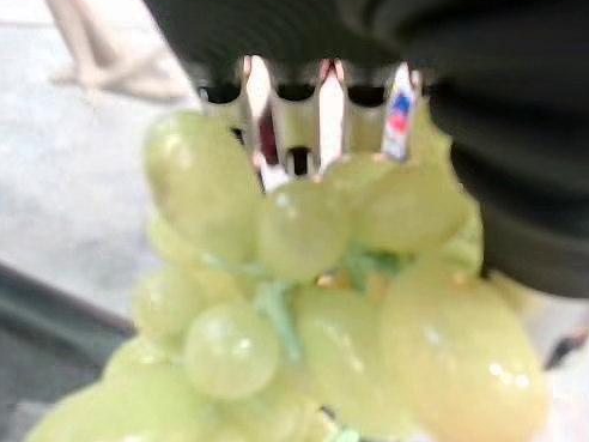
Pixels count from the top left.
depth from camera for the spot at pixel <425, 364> ~68 mm
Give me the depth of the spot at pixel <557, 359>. ~74 mm
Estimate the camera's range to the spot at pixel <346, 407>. ~84 mm
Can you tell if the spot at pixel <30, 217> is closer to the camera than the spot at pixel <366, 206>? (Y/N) N
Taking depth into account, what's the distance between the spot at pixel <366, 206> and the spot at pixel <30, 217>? ~716 mm
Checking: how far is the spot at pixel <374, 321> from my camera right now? ~87 mm
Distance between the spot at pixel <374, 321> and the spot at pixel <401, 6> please ~63 mm
